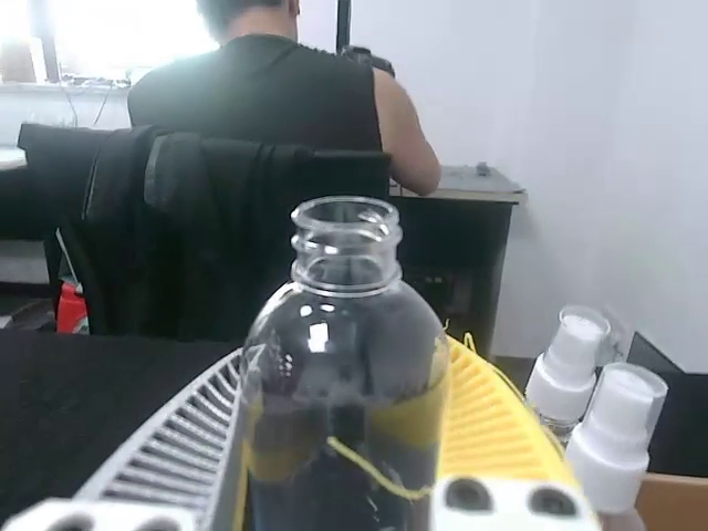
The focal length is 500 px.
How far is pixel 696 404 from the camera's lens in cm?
40.6

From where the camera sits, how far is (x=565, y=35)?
1631 millimetres

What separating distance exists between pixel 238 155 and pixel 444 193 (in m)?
1.068

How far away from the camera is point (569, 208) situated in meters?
1.714

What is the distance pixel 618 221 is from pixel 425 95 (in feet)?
2.508

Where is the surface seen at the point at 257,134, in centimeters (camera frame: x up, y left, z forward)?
(18.5, 12.5, 74.7)

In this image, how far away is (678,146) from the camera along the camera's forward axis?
1261 millimetres

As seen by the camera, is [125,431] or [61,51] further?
[61,51]

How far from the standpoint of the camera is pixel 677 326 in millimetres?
1226

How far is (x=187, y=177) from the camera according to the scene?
61.1 cm

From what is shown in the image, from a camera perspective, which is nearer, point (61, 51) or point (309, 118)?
point (309, 118)

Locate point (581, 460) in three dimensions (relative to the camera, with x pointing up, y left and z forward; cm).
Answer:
(-5.9, -7.1, 14.9)

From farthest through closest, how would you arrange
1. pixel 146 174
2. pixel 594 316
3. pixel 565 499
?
pixel 146 174
pixel 594 316
pixel 565 499

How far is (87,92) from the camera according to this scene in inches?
73.19

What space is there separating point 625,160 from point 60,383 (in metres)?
1.620

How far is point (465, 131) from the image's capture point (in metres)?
1.793

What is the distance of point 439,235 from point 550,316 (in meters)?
0.513

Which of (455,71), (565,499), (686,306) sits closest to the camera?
(565,499)

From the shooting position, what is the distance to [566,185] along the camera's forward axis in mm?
1705

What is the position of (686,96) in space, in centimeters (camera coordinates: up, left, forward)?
(39.9, -84.9, 123.5)

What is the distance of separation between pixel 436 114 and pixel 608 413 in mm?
1772

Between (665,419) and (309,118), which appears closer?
(665,419)

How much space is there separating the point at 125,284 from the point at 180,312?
9.1 cm
